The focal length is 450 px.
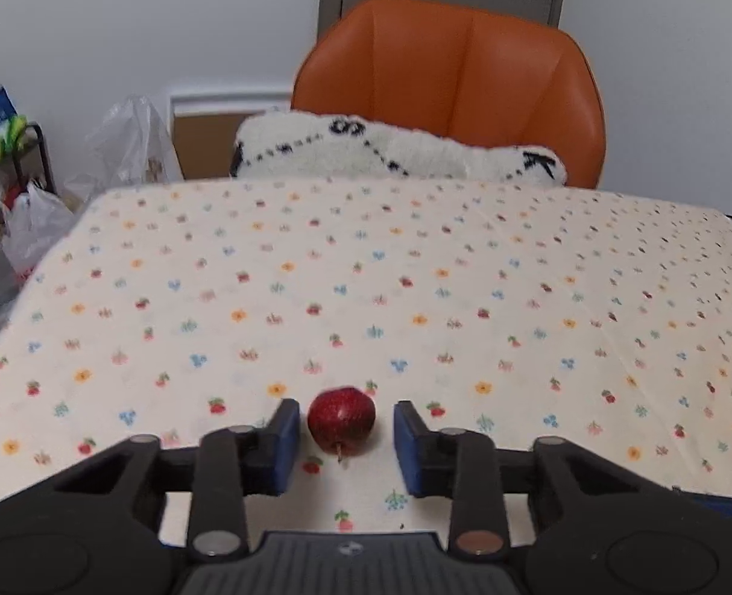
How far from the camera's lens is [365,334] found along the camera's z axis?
212 mm

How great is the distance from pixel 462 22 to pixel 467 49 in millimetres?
52

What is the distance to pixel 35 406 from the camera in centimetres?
15.0

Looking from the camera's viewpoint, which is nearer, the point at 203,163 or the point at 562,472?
the point at 562,472

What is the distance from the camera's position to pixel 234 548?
5.8 centimetres

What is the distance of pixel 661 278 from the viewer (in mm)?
293

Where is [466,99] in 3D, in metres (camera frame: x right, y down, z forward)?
(0.163, -0.317, 0.658)

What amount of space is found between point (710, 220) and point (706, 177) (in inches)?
27.37

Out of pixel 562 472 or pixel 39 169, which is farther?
pixel 39 169

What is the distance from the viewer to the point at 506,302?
245 millimetres

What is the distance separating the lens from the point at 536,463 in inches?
3.70

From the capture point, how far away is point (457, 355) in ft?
0.683

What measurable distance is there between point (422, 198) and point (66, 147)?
1.570 metres

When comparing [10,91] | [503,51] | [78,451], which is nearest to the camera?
[78,451]

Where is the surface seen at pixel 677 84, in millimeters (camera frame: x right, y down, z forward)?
(871, -594, 919)

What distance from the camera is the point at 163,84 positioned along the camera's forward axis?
50.64 inches

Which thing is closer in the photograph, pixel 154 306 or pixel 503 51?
pixel 154 306

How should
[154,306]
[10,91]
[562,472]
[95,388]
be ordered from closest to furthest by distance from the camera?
[562,472]
[95,388]
[154,306]
[10,91]

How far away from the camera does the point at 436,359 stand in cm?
20.5

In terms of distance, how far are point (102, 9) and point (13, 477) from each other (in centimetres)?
155.9

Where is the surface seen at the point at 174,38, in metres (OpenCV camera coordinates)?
(-0.619, -0.857, 1.199)

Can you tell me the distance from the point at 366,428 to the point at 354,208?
191 mm

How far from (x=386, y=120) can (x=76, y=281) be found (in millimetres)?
569
